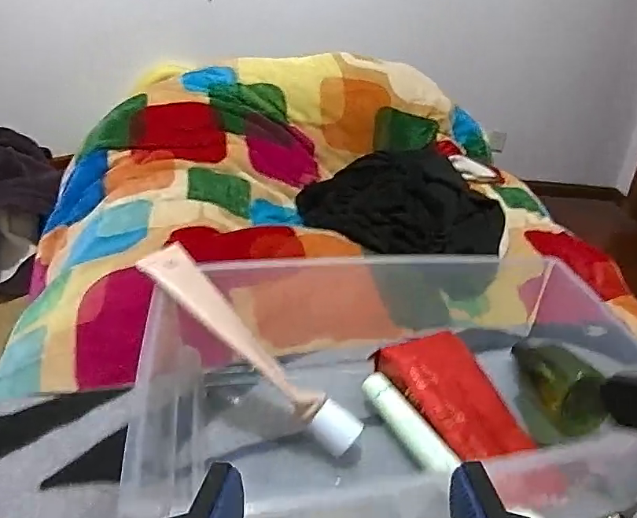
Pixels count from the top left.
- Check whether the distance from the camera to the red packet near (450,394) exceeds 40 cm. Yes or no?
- No
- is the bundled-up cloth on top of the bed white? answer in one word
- no
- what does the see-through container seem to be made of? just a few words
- clear plastic
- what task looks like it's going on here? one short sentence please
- the gripper seems to be picking items out of a bin or putting them in.
